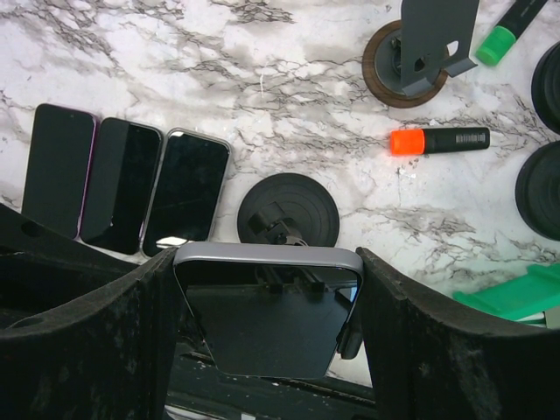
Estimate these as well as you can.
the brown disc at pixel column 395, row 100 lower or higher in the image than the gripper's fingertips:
higher
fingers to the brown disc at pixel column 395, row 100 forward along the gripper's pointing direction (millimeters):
248
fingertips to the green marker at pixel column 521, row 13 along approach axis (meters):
0.304
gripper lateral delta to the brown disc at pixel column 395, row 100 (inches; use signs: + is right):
5.1
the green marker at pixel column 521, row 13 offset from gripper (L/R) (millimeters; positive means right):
257
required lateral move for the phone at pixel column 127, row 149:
left
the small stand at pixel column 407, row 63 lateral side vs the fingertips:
right
